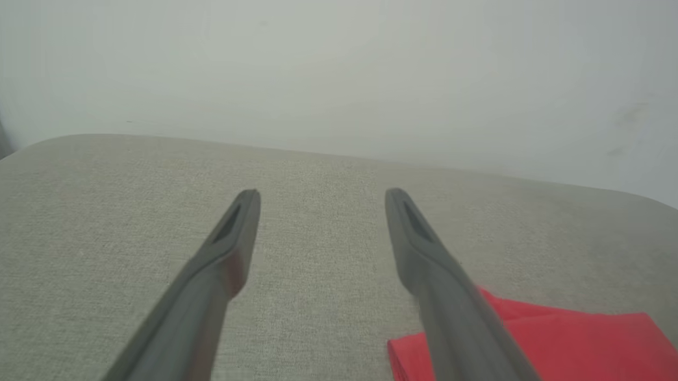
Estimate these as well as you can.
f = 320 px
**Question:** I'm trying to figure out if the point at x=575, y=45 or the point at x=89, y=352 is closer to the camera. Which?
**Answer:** The point at x=89, y=352.

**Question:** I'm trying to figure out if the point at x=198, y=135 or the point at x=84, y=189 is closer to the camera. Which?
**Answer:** The point at x=84, y=189.

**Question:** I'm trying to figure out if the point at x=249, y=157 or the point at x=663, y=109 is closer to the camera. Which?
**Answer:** The point at x=249, y=157.

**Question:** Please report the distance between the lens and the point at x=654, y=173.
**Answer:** 81.1 cm.

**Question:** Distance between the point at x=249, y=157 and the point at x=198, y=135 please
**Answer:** 30.2 cm.

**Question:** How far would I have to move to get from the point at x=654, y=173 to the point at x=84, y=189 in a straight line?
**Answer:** 120.0 cm.

